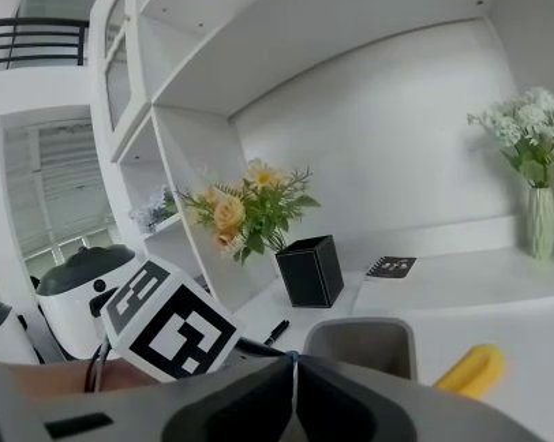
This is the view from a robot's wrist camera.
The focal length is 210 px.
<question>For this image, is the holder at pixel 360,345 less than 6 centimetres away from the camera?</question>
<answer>No.</answer>
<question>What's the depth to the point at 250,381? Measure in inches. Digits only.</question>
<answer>2.7</answer>
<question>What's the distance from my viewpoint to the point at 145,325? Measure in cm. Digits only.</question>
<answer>9.9</answer>
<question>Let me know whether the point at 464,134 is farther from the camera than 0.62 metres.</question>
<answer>No.</answer>
